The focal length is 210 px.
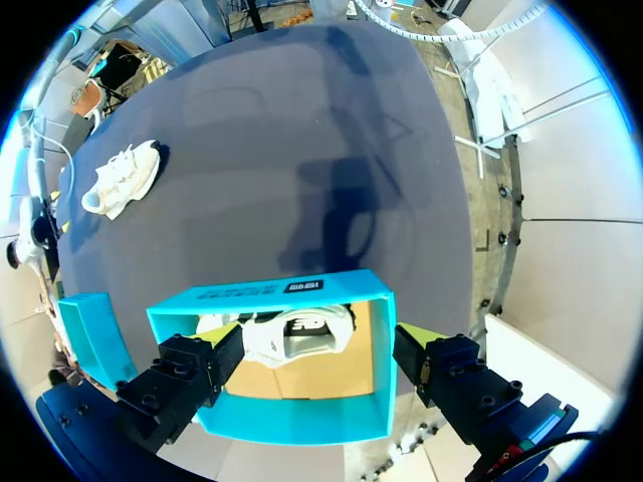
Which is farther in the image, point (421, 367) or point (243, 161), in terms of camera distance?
point (243, 161)

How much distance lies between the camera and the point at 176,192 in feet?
1.228

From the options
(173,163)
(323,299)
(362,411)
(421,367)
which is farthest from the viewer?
(173,163)

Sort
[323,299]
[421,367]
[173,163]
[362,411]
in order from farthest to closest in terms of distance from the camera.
[173,163] > [362,411] > [323,299] > [421,367]

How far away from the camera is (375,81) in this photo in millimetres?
343

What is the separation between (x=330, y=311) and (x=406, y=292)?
174 mm

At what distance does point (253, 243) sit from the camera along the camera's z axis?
376 millimetres

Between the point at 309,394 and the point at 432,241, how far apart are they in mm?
414

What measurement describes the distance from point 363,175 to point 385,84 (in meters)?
0.227

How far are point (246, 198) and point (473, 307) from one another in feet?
4.875

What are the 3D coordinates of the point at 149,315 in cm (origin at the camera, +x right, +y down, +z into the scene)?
(-27.9, 11.5, 25.0)

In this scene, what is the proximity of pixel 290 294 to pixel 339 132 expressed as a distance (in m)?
0.298

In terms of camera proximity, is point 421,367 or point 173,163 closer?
point 421,367

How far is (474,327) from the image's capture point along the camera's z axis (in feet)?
3.694

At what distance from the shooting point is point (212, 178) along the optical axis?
369 millimetres

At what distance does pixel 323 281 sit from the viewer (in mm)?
320

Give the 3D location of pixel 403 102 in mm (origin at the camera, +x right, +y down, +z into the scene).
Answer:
(173, -297, 345)

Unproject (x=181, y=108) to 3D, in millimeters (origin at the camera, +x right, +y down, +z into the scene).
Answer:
(-341, -337, 358)

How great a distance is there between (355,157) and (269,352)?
1.157 feet

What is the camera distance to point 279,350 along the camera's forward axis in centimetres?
26.4

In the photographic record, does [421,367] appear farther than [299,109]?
No

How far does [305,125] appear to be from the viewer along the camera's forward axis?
1.169 feet

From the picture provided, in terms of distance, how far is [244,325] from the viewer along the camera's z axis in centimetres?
29.6
